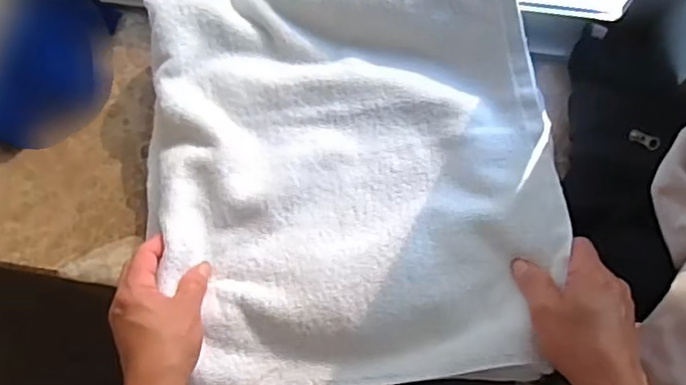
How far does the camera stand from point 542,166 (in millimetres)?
522

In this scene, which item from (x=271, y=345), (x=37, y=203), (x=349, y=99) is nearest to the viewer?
(x=271, y=345)

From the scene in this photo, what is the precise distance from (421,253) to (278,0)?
0.296m

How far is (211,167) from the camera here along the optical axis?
567 mm

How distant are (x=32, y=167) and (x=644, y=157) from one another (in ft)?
2.070

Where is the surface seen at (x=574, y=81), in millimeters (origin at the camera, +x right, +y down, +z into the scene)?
(238, -114, 610)

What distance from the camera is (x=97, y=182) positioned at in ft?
2.121

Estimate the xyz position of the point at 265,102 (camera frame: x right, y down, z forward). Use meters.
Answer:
(-0.076, -0.088, 0.591)

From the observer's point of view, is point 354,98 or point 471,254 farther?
point 354,98

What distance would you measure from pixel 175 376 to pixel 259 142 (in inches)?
9.02

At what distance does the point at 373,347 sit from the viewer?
0.507m

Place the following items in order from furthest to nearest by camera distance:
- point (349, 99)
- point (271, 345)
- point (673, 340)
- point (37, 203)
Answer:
point (37, 203), point (349, 99), point (271, 345), point (673, 340)

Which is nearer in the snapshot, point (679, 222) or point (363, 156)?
point (679, 222)

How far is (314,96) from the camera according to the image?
0.586 metres

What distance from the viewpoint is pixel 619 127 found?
1.843 ft

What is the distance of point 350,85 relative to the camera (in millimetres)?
581

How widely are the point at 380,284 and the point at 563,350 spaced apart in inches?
6.20

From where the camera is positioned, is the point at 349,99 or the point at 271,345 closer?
the point at 271,345

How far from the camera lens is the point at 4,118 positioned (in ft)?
2.308

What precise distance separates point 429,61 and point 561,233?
21.2 cm

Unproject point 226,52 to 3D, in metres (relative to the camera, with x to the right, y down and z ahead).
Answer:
(-0.120, -0.145, 0.619)

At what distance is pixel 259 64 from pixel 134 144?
0.169 meters

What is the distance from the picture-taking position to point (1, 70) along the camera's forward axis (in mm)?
692
